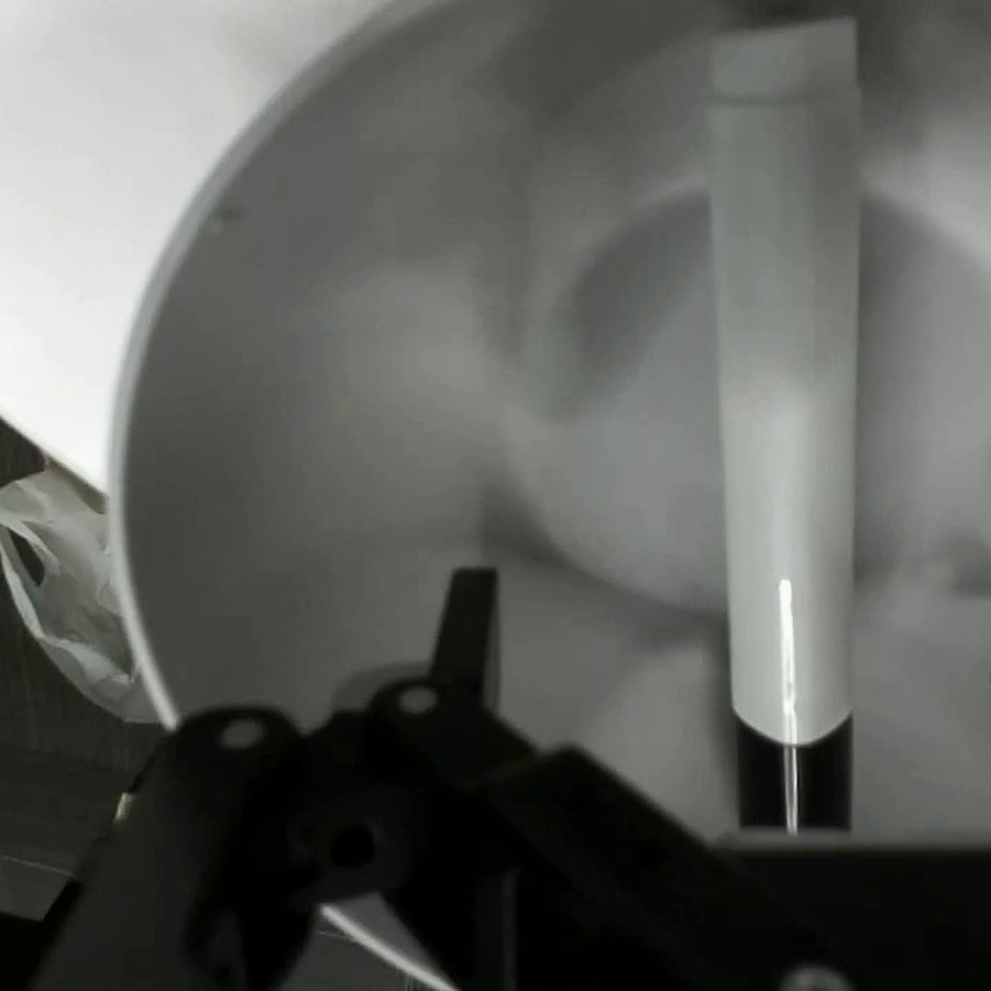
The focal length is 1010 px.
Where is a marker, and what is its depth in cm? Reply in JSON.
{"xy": [792, 413], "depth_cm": 15.2}
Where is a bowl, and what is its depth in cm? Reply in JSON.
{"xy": [317, 413], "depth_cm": 14.7}
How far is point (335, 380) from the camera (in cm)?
14.7
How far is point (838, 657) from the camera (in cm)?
17.4
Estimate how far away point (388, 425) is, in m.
0.165
